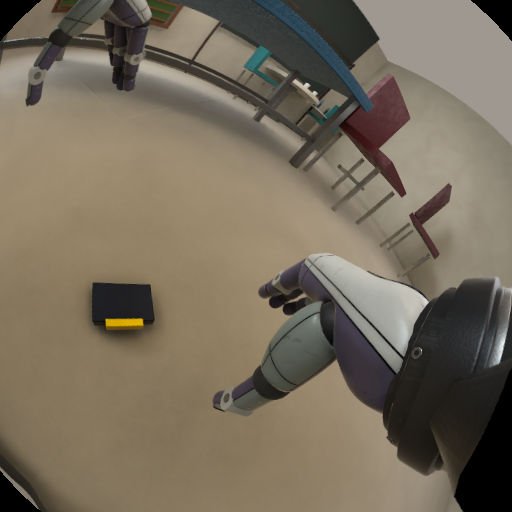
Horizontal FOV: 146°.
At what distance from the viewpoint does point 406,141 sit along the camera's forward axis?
212.7cm

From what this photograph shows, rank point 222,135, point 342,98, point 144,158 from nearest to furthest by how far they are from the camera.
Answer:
1. point 144,158
2. point 222,135
3. point 342,98

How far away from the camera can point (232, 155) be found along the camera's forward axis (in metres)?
0.809

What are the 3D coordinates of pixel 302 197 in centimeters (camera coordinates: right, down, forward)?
(24.7, -31.1, 102.0)

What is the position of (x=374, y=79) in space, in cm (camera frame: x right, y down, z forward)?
(228.9, -340.9, 232.5)

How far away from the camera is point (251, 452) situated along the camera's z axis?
8.63 inches

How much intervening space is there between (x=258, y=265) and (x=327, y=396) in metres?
0.371

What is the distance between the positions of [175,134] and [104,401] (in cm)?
82.3

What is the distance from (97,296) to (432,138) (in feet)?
12.125

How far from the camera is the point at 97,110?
44.0 cm

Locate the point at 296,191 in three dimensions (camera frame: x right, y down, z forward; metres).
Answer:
(0.215, -0.343, 1.018)

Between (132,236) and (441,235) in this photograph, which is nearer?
(132,236)

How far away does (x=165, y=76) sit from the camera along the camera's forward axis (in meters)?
1.202

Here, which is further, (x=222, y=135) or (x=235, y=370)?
(x=222, y=135)

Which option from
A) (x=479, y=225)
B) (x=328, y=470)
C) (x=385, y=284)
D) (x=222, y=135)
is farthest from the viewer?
(x=479, y=225)

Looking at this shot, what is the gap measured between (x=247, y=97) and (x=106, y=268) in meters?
1.017

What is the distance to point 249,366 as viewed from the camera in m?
0.326

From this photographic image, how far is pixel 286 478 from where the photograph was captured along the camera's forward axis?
0.203 metres

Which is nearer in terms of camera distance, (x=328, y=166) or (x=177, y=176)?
(x=177, y=176)

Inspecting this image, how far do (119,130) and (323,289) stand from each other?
2.417 feet

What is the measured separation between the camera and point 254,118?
1.708m

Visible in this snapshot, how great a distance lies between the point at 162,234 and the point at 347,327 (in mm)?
389

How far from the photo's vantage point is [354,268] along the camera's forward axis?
9.0cm
